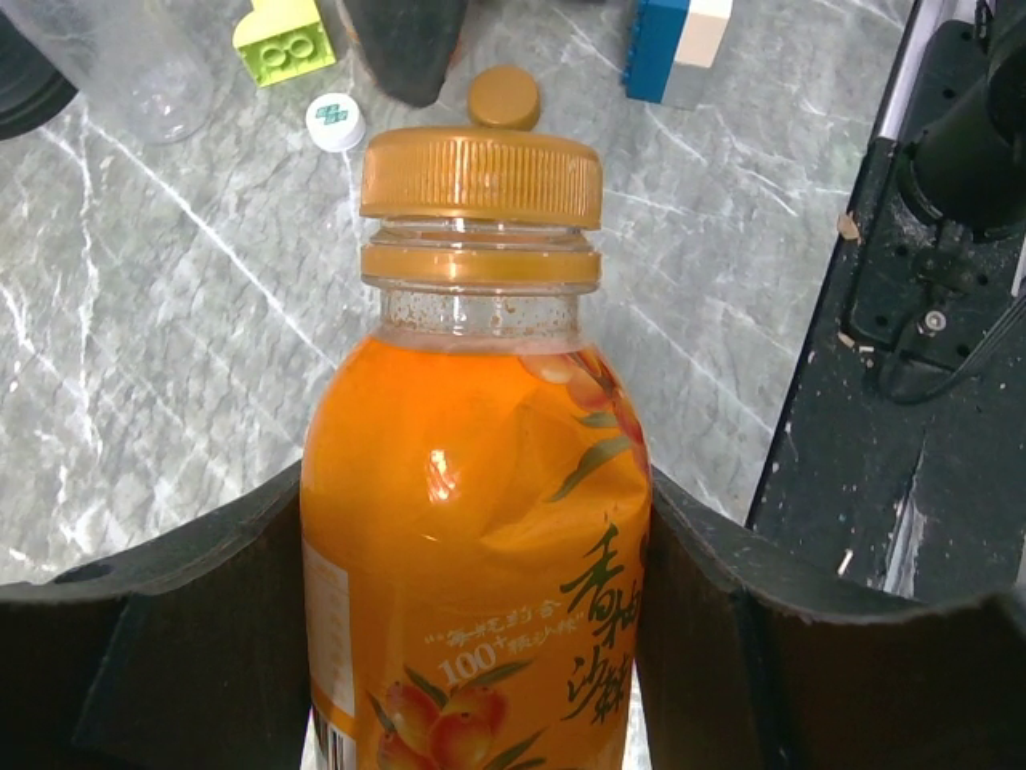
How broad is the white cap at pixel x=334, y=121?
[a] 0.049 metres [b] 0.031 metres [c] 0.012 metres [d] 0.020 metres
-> b
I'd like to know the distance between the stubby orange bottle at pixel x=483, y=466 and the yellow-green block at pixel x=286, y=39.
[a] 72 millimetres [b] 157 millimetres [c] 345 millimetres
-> c
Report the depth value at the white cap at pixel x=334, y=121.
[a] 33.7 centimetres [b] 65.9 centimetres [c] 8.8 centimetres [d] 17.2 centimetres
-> a
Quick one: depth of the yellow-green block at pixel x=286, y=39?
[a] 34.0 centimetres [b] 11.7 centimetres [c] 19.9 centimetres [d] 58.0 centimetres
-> a
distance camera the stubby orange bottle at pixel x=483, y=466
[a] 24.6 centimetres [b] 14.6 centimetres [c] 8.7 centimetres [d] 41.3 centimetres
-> c
